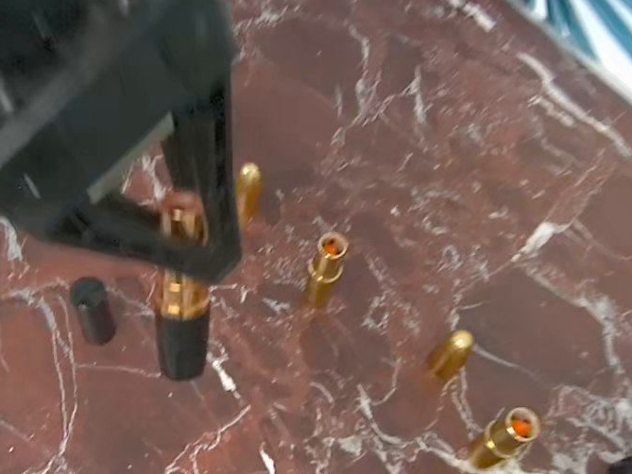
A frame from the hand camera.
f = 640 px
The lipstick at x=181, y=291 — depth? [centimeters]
Its depth is about 21.6 cm.
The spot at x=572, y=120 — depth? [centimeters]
Its depth is about 53.5 cm.
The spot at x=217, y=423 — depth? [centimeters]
Its depth is about 36.4 cm.
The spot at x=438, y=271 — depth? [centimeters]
Its depth is about 44.2 cm.
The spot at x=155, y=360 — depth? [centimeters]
Its depth is about 37.7 cm.
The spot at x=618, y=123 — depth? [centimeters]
Its depth is about 54.2 cm.
